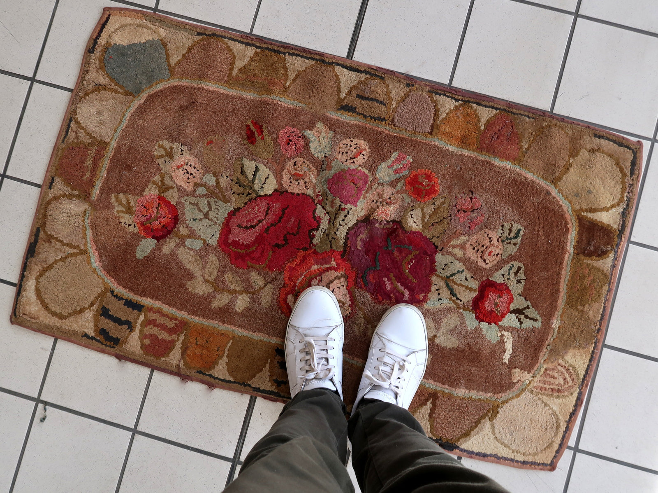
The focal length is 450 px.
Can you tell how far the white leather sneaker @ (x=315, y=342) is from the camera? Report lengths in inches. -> Roughly 36.1 inches.
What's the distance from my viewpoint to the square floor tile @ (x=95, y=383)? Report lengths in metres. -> 0.951 metres.
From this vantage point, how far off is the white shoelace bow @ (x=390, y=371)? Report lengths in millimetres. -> I'd say 910 millimetres.
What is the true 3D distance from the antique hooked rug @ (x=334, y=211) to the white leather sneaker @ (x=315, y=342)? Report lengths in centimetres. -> My estimate is 27.0 centimetres.
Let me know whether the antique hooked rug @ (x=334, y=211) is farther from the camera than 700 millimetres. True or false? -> true
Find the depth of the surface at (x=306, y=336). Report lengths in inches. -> The depth is 36.2 inches.
